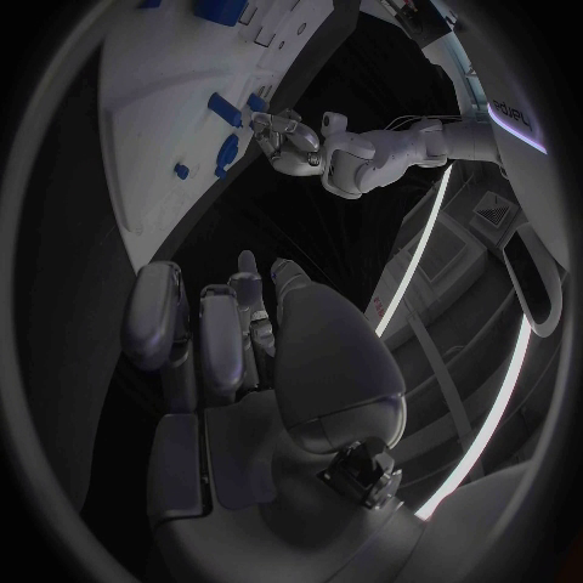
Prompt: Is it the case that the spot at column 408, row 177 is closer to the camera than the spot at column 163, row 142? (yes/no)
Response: No.

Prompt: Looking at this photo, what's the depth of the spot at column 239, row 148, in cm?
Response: Approximately 34.2 centimeters.

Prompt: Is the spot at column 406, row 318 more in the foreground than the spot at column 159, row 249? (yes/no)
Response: No.

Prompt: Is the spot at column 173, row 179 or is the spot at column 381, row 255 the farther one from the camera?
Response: The spot at column 381, row 255.

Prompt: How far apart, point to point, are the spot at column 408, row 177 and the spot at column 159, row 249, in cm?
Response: Approximately 148.6 centimeters.

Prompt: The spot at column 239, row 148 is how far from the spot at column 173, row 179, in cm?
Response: Approximately 26.0 centimeters.

